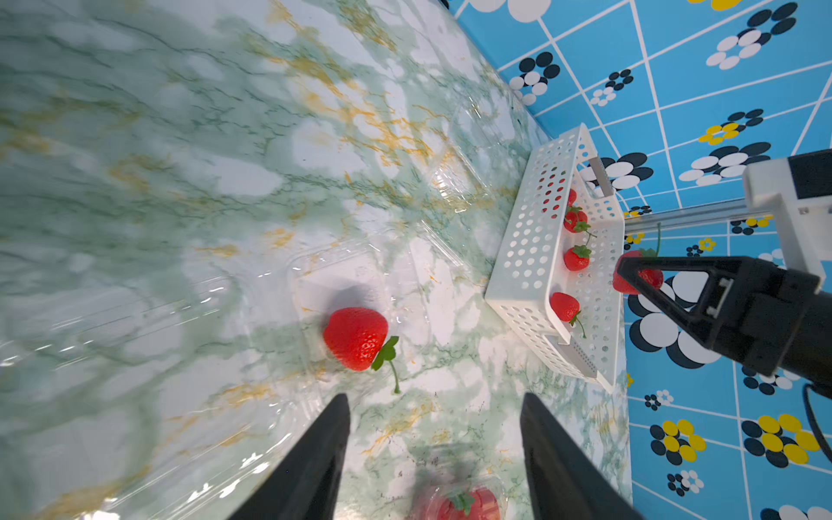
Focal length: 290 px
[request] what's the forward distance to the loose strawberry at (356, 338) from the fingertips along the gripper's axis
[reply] 0.088 metres.
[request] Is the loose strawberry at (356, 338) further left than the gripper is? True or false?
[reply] True.
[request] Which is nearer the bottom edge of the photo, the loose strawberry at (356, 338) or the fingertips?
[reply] The fingertips.
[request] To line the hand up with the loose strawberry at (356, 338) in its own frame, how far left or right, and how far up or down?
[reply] Left by 0.050 metres / down by 0.055 metres.
